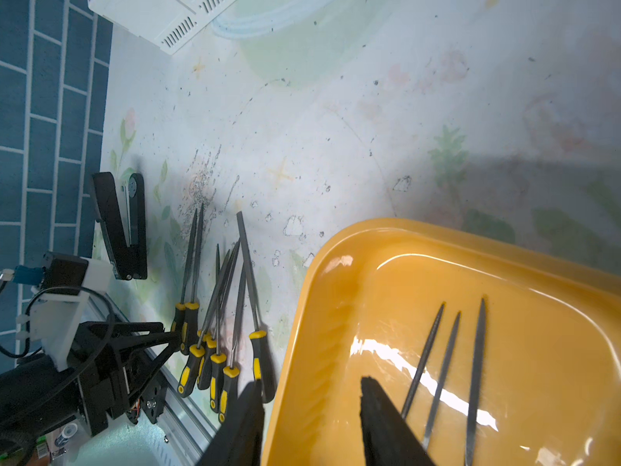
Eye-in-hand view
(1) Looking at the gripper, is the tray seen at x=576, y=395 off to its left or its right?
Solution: right
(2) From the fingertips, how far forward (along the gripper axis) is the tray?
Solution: around 25 millimetres
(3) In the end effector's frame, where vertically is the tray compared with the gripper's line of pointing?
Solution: down: 37 millimetres
